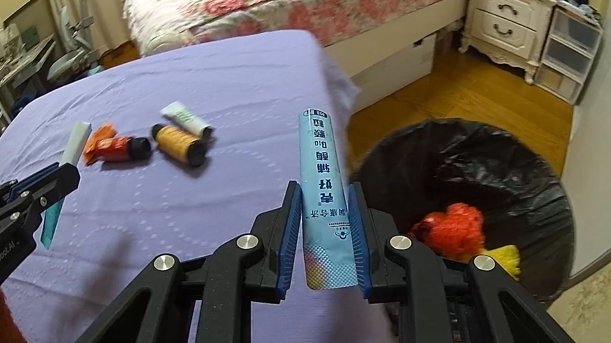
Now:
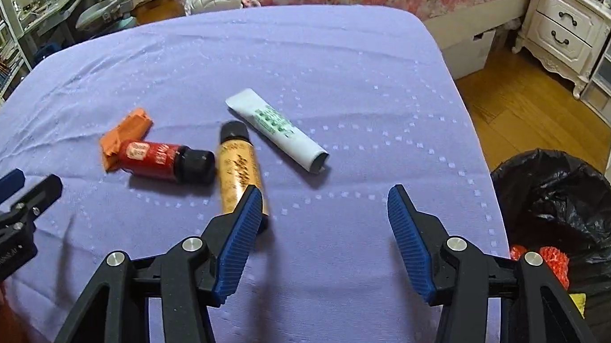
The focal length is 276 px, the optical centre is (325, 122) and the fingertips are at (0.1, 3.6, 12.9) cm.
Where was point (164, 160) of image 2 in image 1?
[120, 145]
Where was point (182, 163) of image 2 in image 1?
[131, 145]
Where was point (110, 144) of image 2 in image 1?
[88, 146]
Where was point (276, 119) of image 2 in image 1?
[187, 114]
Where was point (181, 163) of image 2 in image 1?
[130, 145]
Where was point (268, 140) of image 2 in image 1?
[181, 127]
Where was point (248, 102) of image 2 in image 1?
[174, 108]
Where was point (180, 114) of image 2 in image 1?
[134, 123]
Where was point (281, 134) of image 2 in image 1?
[187, 122]
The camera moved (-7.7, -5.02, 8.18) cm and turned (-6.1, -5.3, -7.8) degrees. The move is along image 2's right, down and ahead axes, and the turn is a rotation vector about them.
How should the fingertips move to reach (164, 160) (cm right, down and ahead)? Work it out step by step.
Match in image 1: (120, 145)
Lens distortion: too large to triangulate
Estimated depth ≈ 14.4 cm
Right of the camera ≈ -9.7 cm
Down from the camera ≈ 2.3 cm
Offset = (right, down, depth) - fingertips = (-9.7, 2.3, 14.4) - (0.1, 3.6, 12.9) = (-9.8, -1.3, 1.5) cm
Between the fingers? no
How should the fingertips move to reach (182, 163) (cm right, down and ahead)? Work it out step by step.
Match in image 1: (131, 145)
Lens distortion: too large to triangulate
Estimated depth ≈ 14.6 cm
Right of the camera ≈ -8.5 cm
Down from the camera ≈ 2.4 cm
Offset = (right, down, depth) - fingertips = (-8.5, 2.4, 14.6) - (0.1, 3.6, 12.9) = (-8.6, -1.2, 1.7) cm
Between the fingers? no
